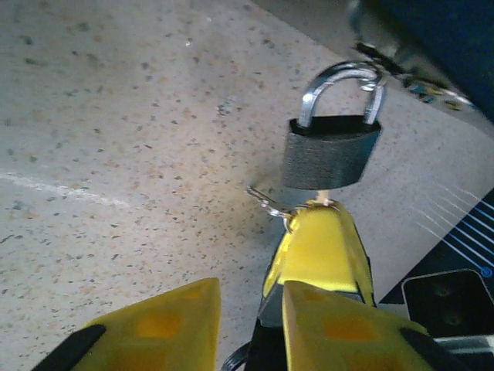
three-part end effector move to the padlock at (x=332, y=158): 2.8 centimetres right, 3.4 centimetres up, 3.0 centimetres forward
